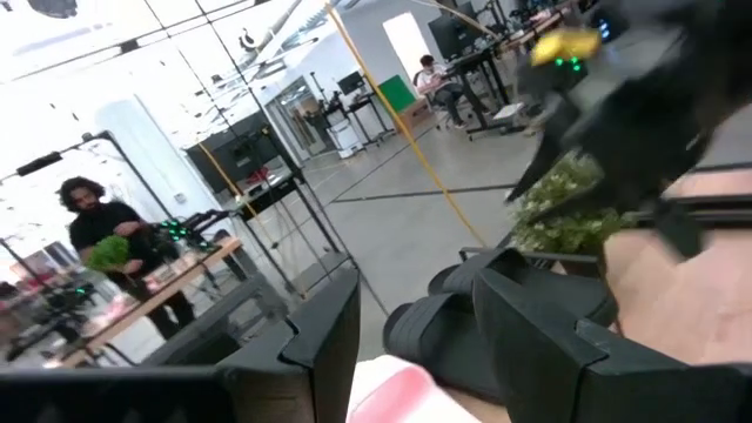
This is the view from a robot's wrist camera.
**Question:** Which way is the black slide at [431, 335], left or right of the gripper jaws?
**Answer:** From the hand's current position, the black slide at [431, 335] is to the right.

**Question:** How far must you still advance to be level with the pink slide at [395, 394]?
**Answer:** The gripper's remaining advance to be level with the pink slide at [395, 394] is 19.8 cm.

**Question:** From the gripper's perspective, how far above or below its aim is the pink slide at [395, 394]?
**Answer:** To bring the jaws onto the pink slide at [395, 394] vertically in the wrist view, the gripper should travel 24.1 cm down.

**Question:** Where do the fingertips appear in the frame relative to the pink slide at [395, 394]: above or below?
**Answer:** The fingertips appear above the pink slide at [395, 394] in the frame.

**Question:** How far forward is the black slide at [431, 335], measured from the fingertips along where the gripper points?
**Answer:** Ignoring sideways offset, the black slide at [431, 335] is ahead of the fingertips along the approach axis by 25.2 cm.

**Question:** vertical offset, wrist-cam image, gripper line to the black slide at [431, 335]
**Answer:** The TCP, moving up or down in the tool frame to center on the black slide at [431, 335], needs to go 21.2 cm down.

